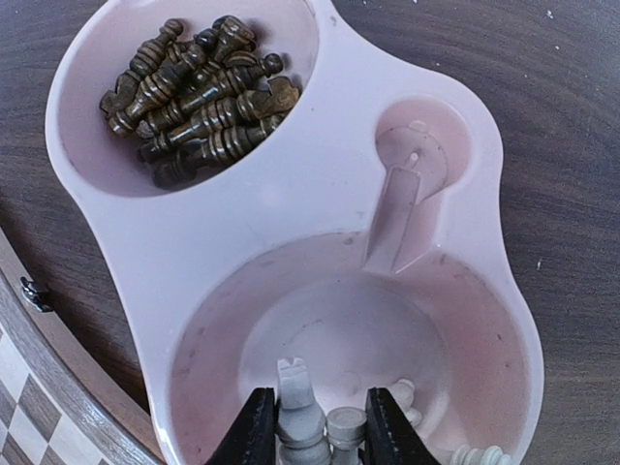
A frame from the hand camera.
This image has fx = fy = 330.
The remaining forward travel before the fingers are even with the pink double bowl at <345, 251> is 38 millimeters.
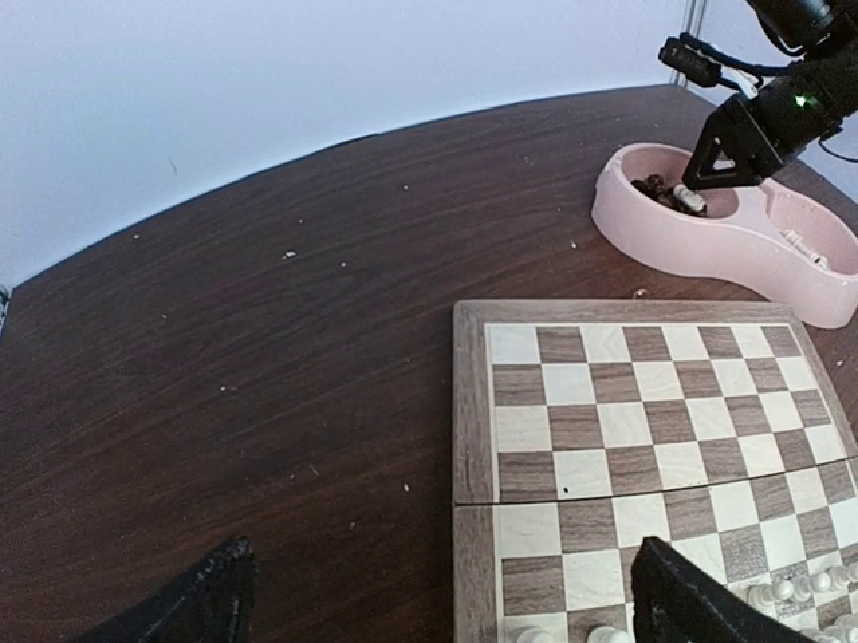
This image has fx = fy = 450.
The remaining forward travel before the fingers are even with the board at <614, 422> is 143 millimeters.
